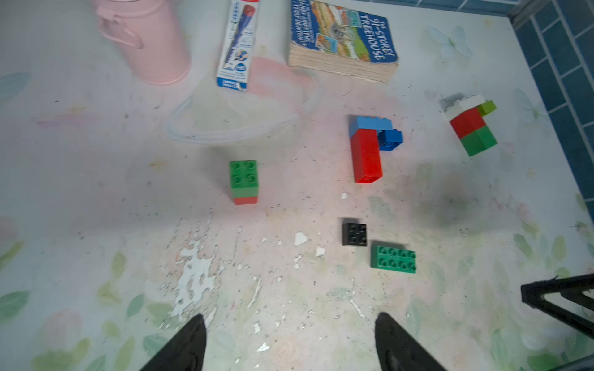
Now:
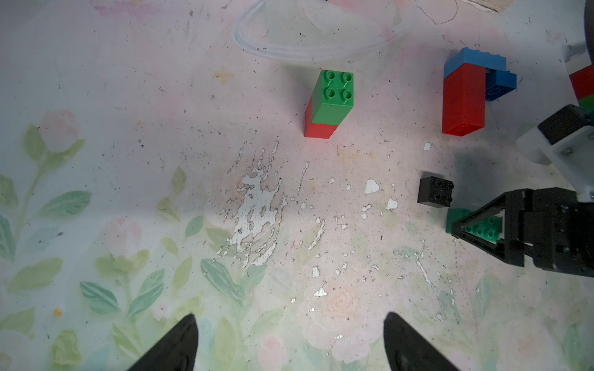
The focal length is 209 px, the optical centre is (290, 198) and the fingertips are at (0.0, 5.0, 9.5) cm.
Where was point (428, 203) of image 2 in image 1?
[350, 245]
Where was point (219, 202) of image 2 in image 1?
[159, 278]
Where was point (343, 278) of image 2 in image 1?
[283, 328]
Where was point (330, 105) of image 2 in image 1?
[238, 189]
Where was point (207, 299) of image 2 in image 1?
out of view
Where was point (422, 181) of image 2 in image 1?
[343, 226]
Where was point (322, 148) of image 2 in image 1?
[253, 212]
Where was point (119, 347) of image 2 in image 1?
out of view
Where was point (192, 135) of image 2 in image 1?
[130, 220]
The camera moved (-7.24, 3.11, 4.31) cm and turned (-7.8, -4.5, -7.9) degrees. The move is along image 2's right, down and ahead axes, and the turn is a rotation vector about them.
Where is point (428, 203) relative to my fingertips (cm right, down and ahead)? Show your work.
In image 1: (350, 245)
Lens distortion: small
With the camera's turn undone = (350, 245) rotated by (7.8, 4.5, 7.9) degrees = (361, 226)
Shift in x = 361 - 428 = -67 px
Pixels from centre = 361 - 290 = 71 px
Depth = (focal length * move right - pixels from centre * move ahead) / shift = (209 * (-7.24) - 71 * 4.31) / (-67) = (-1513.16 - 306.01) / (-67) = -1819.17 / (-67) = 27.2 cm
Right of the camera = (x - centre x) * depth / focal length = (428 - 290) * 27.2 / 209 = 18.0 cm
Down from the camera = (y - centre y) * depth / focal length = (203 - 198) * 27.2 / 209 = 0.7 cm
Offset = (right, down, depth) - fingertips = (18.0, 0.7, 27.2) - (0.0, 5.0, 9.5) = (18.0, -4.3, 17.7) cm
If I closed now, would that point be between the fingertips? no
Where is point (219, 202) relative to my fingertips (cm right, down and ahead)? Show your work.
In image 1: (159, 278)
Lens distortion: small
With the camera's turn undone = (159, 278) rotated by (7.8, 4.5, 7.9) degrees = (178, 228)
Shift in x = 178 - 219 = -41 px
Pixels from centre = 178 - 290 = -112 px
Depth = (focal length * move right - pixels from centre * move ahead) / shift = (209 * (-7.24) - (-112) * 4.31) / (-41) = (-1513.16 - (-482.72)) / (-41) = -1030.44 / (-41) = 25.1 cm
Right of the camera = (x - centre x) * depth / focal length = (219 - 290) * 25.1 / 209 = -8.5 cm
Down from the camera = (y - centre y) * depth / focal length = (202 - 198) * 25.1 / 209 = 0.5 cm
Offset = (right, down, depth) - fingertips = (-8.5, 0.5, 25.1) - (0.0, 5.0, 9.5) = (-8.5, -4.5, 15.6) cm
If I closed now, would that point be between the fingertips? no
